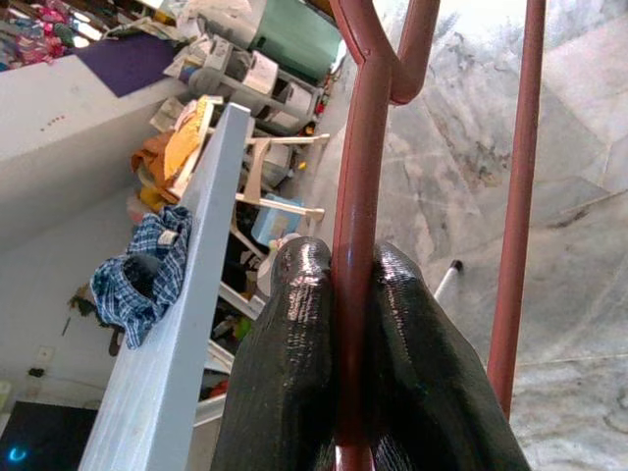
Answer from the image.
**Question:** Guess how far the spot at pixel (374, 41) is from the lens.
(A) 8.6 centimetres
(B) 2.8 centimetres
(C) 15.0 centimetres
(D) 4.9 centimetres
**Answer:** A

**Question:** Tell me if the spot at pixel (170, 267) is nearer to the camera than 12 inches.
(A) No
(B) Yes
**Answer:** A

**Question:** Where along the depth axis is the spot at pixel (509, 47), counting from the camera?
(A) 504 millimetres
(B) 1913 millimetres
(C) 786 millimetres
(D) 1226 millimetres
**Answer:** D

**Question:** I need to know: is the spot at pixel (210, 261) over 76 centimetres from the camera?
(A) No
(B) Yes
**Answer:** A

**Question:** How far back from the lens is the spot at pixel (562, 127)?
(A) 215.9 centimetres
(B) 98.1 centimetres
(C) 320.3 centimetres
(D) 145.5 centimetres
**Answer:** B

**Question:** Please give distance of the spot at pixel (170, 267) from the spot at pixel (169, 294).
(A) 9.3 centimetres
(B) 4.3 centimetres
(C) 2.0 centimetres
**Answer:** B

